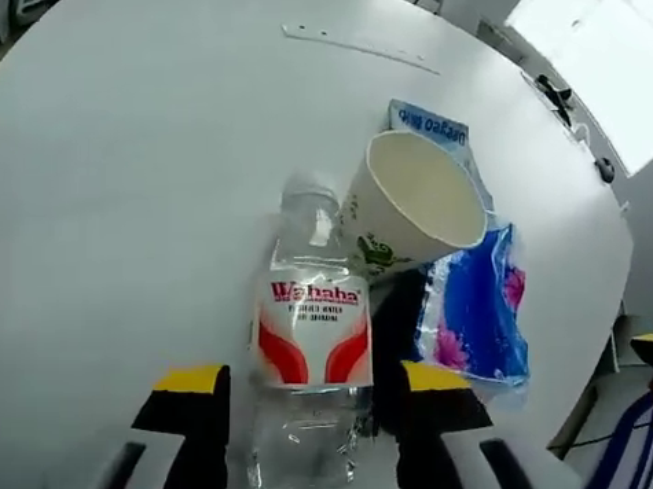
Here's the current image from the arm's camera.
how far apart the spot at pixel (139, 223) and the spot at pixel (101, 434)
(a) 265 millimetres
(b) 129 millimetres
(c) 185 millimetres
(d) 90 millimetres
(b) 129 millimetres
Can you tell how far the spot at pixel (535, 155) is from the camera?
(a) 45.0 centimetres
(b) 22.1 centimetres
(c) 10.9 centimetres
(a) 45.0 centimetres
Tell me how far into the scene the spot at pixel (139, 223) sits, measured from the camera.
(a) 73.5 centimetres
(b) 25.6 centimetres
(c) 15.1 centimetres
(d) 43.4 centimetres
(c) 15.1 centimetres
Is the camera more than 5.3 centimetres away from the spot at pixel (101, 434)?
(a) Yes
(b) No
(a) Yes
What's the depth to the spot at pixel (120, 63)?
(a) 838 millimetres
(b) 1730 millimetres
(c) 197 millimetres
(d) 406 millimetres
(c) 197 millimetres
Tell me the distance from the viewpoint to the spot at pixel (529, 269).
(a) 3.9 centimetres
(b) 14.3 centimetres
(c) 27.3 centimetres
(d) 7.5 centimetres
(c) 27.3 centimetres
